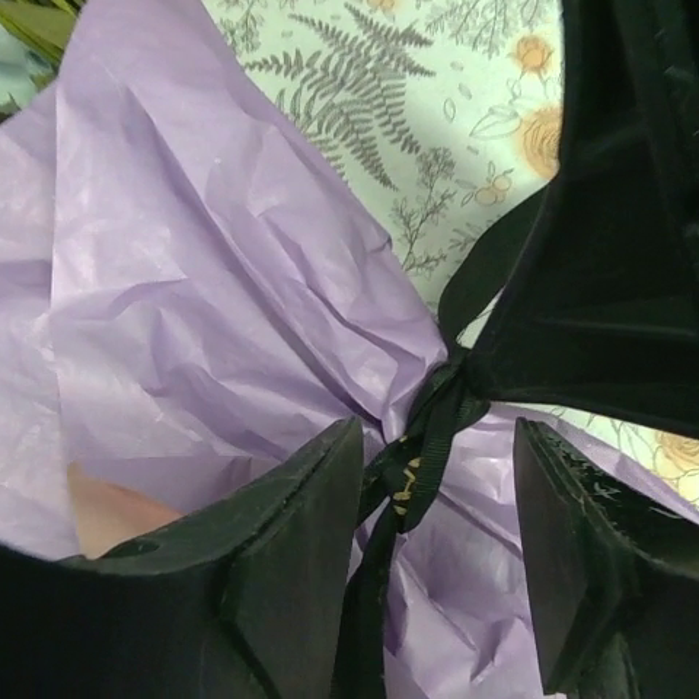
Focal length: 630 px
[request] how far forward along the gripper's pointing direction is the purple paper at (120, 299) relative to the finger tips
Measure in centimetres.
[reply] 6.5
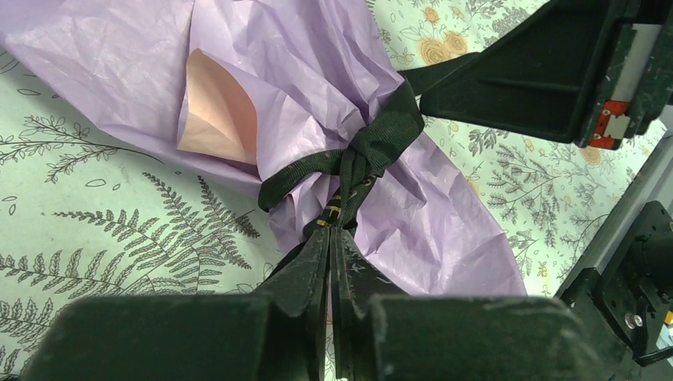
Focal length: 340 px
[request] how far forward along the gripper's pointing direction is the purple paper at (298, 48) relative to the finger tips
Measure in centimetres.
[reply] 11.4
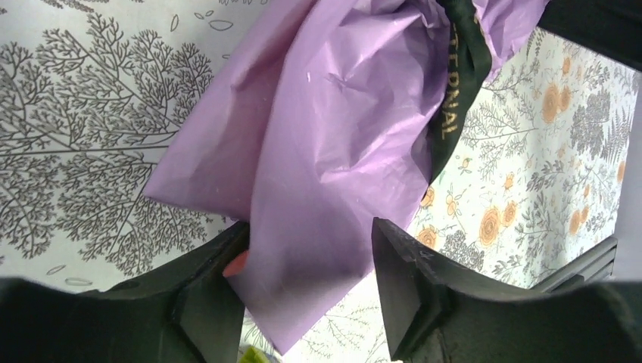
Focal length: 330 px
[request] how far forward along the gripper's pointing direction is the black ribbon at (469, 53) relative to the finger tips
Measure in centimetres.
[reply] 7.0
